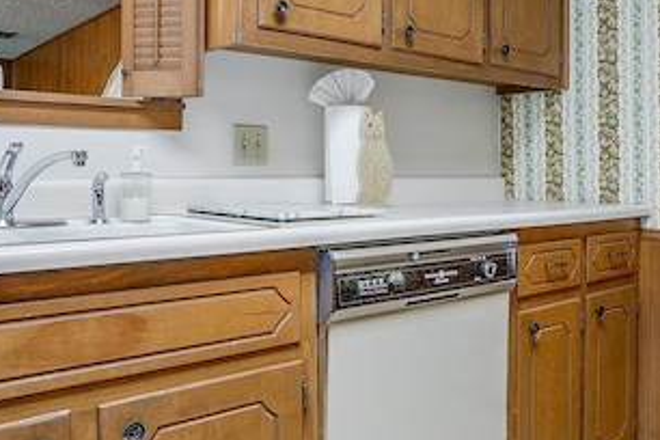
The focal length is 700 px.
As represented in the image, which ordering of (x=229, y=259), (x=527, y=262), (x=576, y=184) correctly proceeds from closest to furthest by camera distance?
1. (x=229, y=259)
2. (x=527, y=262)
3. (x=576, y=184)

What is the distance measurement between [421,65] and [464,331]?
2.64 feet

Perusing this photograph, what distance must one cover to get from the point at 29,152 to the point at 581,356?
5.22 feet

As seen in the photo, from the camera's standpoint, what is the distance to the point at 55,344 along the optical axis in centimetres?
112

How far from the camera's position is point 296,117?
2.09 m

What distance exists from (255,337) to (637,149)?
5.22ft

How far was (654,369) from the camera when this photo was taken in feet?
7.40

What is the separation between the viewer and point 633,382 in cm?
226

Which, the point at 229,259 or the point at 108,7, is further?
the point at 108,7

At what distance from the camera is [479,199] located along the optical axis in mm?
2552

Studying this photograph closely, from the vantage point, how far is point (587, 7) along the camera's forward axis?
2.40 m

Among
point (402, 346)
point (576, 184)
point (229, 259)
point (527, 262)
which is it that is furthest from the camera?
point (576, 184)

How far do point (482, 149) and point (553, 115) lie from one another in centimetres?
30

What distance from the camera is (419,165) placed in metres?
2.41

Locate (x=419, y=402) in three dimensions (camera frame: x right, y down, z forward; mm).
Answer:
(212, 419, 1608)

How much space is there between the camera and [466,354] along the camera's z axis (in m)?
1.70

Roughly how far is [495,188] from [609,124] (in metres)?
0.51

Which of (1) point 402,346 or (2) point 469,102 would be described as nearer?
(1) point 402,346

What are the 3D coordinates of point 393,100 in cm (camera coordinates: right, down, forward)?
(22, -41, 232)

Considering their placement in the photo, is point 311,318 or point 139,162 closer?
point 311,318

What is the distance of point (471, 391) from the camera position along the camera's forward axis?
1.72 metres

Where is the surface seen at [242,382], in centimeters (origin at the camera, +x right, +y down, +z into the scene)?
(-16, 30, 132)

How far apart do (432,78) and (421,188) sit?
0.38 m
